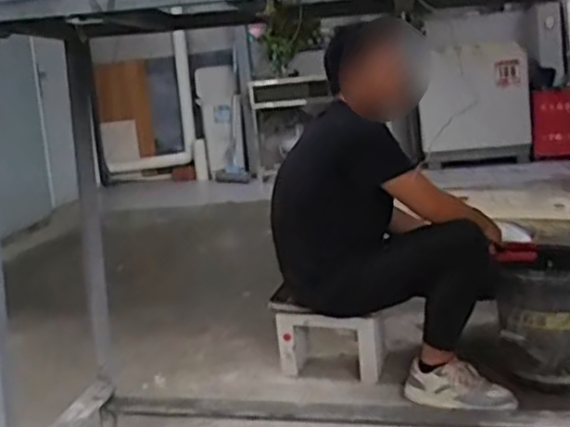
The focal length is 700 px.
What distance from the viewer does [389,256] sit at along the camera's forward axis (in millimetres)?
1913

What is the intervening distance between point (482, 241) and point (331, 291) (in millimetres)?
416

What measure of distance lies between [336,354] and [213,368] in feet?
1.240

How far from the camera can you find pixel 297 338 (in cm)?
205.1

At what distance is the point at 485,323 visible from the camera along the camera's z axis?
2311 millimetres

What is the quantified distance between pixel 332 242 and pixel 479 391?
1.675 feet

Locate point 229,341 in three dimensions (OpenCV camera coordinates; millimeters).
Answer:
(-188, 418, 2342)

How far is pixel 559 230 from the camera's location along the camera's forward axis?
2.742 m

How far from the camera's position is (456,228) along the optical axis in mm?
1813

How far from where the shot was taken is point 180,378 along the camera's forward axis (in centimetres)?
210.8

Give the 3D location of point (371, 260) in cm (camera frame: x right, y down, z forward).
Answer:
(22.7, 12.2, 190.4)

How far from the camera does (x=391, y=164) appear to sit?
1.767 metres

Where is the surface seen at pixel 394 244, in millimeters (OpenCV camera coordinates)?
(289, 78, 1903)

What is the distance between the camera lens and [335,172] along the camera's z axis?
5.904 feet

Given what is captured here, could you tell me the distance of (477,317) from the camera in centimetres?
235.9

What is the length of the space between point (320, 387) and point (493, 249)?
0.597 m

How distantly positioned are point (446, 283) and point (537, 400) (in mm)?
370

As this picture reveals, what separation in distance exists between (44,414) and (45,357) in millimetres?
215
